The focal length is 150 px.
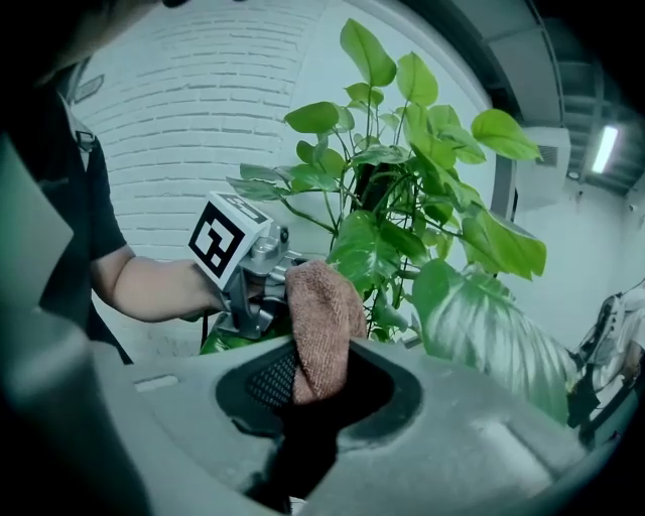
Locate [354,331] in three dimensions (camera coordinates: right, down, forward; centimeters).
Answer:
(2.1, 5.1, 10.0)

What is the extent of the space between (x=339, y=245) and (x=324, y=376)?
123 millimetres

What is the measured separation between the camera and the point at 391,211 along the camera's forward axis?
1.039 ft

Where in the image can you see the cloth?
(320, 324)

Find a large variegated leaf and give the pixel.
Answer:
(493,332)

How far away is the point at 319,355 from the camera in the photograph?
7.9 cm

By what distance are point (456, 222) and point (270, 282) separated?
475mm

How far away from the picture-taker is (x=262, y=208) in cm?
54.0

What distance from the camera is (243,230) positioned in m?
0.110

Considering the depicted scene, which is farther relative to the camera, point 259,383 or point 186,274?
point 186,274

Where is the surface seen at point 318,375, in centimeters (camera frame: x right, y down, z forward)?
(-0.3, 6.9, 7.6)

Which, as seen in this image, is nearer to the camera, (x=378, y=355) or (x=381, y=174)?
(x=378, y=355)

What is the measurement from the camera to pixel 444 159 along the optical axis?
0.513ft

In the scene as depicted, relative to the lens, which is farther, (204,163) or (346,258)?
(204,163)

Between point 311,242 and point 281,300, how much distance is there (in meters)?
0.516

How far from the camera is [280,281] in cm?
13.3

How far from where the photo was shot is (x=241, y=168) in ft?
1.106

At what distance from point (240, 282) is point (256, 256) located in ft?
0.091

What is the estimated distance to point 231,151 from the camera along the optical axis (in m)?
0.429
